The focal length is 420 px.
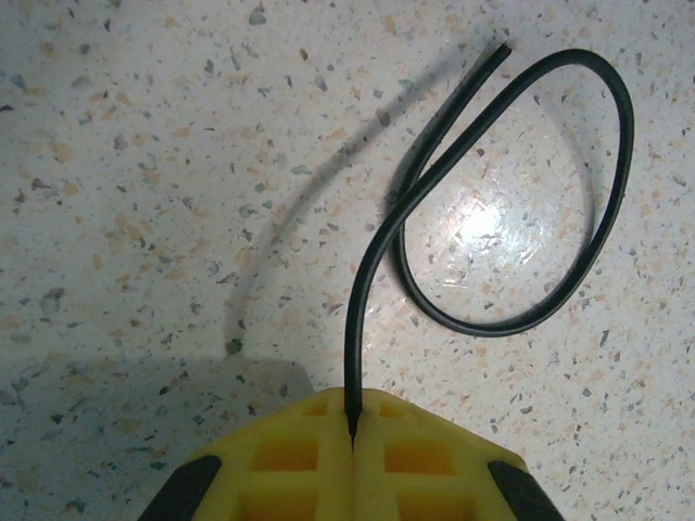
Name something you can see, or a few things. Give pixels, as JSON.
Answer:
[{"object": "black cable", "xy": [351, 338]}]

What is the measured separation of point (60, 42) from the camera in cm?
7.7

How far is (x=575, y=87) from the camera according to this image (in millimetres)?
114

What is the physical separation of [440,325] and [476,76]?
0.063 metres

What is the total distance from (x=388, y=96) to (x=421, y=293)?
0.158 ft

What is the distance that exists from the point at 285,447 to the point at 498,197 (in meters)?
0.080

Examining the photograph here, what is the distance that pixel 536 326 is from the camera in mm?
120

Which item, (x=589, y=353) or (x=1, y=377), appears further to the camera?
(x=589, y=353)

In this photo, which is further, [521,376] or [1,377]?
[521,376]

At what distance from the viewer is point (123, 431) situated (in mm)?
89

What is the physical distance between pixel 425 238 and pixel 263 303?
1.67 inches

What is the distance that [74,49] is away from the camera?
0.256ft

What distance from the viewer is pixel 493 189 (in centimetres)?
11.0

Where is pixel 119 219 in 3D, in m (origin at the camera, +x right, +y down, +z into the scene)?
(-0.046, -0.008, 0.084)

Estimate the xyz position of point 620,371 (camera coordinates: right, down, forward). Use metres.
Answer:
(0.087, 0.036, 0.133)

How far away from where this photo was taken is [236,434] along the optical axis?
0.071m

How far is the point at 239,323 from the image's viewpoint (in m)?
0.094

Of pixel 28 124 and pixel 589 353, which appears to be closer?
pixel 28 124
